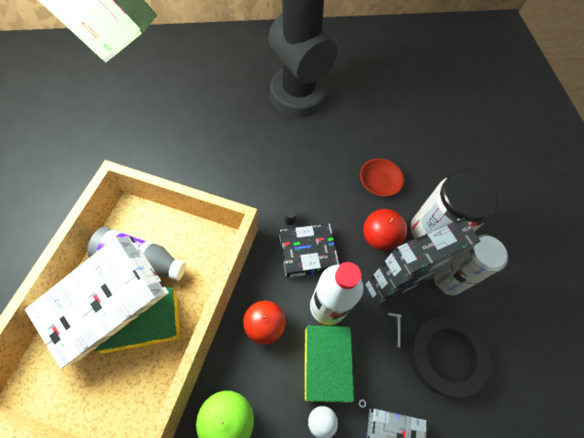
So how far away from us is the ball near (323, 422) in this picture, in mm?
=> 496 mm
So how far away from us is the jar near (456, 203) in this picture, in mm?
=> 540 mm
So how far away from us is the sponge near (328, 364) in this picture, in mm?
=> 536 mm
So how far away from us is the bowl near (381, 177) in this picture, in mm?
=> 712 mm
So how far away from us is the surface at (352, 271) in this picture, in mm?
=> 455 mm
